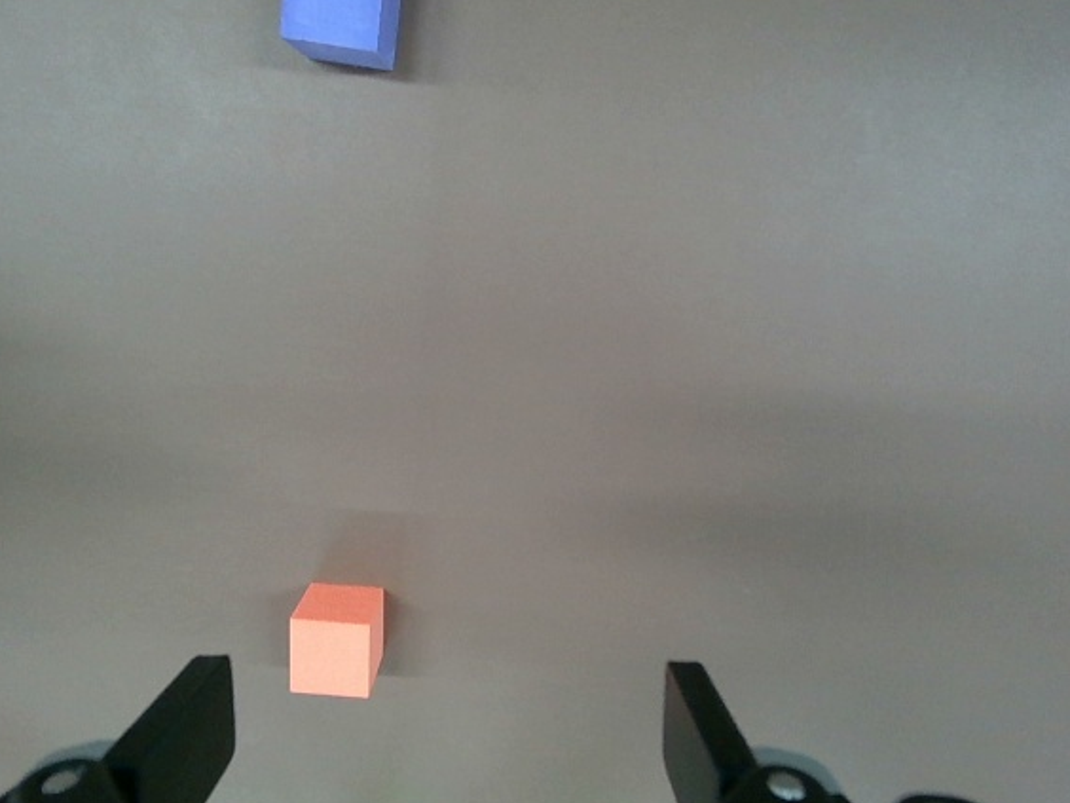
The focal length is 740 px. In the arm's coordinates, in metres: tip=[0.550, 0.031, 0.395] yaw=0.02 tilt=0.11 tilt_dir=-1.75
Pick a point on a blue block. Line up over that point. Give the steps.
Blue block: pixel (340, 4)
Where the gripper would land: (495, 367)
Error right in the image: about -0.086 m
Error up in the image: about 0.232 m
Image right, in the arm's axes = (cos(yaw), sin(yaw)) = (cos(0.02), sin(0.02)) = (1.000, 0.020)
Image up, in the arm's axes = (-sin(yaw), cos(yaw)) = (-0.020, 1.000)
Move = error right * image right + error up * image up = -0.086 * (1.000, 0.020) + 0.232 * (-0.020, 1.000) = (-0.091, 0.230) m
Target = tip + move = (0.550, 0.031) + (-0.091, 0.230) = (0.459, 0.261) m
Length of the move = sqrt((-0.091)^2 + 0.230^2) = 0.247 m
Already lined up (within 0.02 m)? 0.247 >= 0.02, so no
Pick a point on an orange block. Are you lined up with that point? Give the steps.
Orange block: pixel (336, 627)
Where the gripper would land: (495, 367)
Error right in the image: about -0.120 m
Error up in the image: about -0.185 m
Image right, in the arm's axes = (cos(yaw), sin(yaw)) = (cos(0.02), sin(0.02)) = (1.000, 0.020)
Image up, in the arm's axes = (-sin(yaw), cos(yaw)) = (-0.020, 1.000)
Move = error right * image right + error up * image up = -0.120 * (1.000, 0.020) + (-0.185) * (-0.020, 1.000) = (-0.116, -0.187) m
Target = tip + move = (0.550, 0.031) + (-0.116, -0.187) = (0.434, -0.156) m
Length of the move = sqrt((-0.116)^2 + (-0.187)^2) = 0.220 m
Lined up (within 0.02 m)? 0.220 >= 0.02, so no
